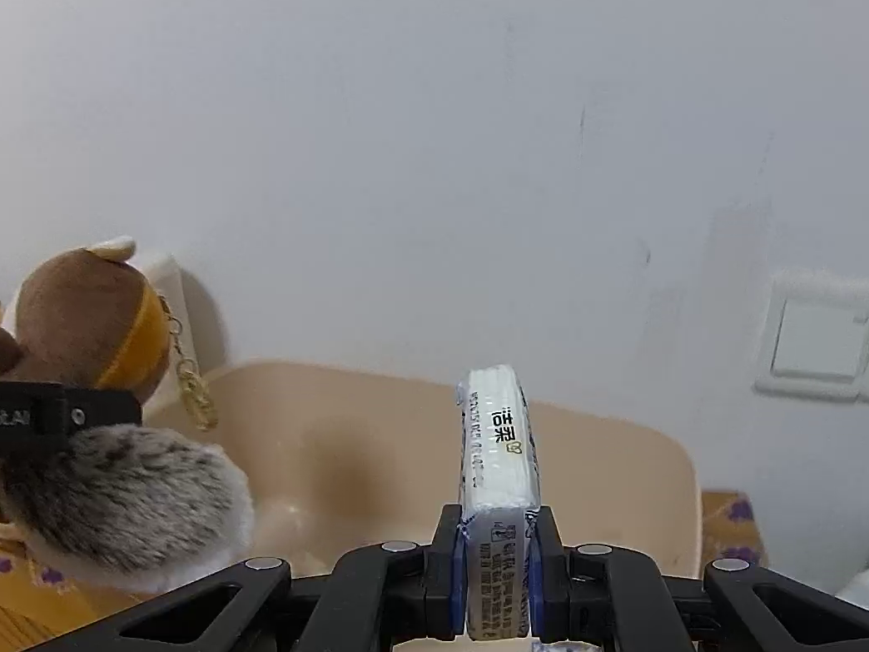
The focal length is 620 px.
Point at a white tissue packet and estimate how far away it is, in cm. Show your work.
Pixel: (499, 472)
Edge pixels: (461, 504), (539, 501)
Apparent size = sqrt((539 - 461)^2 + (504 - 501)^2) = 78 px
Real size: about 1.5 cm
Depth = focal length * real size / apparent size = 620 * 1.5 / 78 = 11.9 cm
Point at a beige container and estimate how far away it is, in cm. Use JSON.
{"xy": [346, 457], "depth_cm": 40.5}
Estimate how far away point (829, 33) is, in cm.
31.7
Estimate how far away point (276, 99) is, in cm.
37.9
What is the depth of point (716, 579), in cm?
8.6
